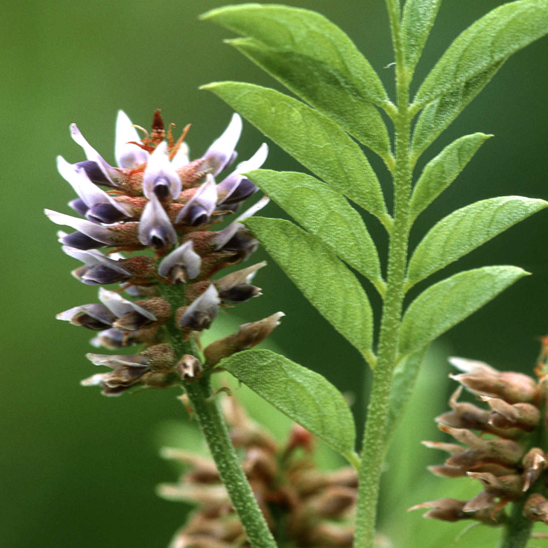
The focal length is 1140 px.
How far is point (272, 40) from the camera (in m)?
0.140
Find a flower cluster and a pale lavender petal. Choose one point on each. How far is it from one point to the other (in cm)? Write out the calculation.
Flower cluster: pixel (177, 248), depth ≈ 15.5 cm
Pale lavender petal: pixel (87, 187), depth ≈ 15.6 cm
Gap in the image plane ≈ 1.5 cm
Depth gap = 15.6 - 15.5 = 0.1 cm
Total distance = sqrt(gap in the image plane^2 + depth gap^2) = sqrt(1.5^2 + 0.1^2) = 1.5 cm
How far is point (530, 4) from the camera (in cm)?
14.3
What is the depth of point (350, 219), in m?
0.153
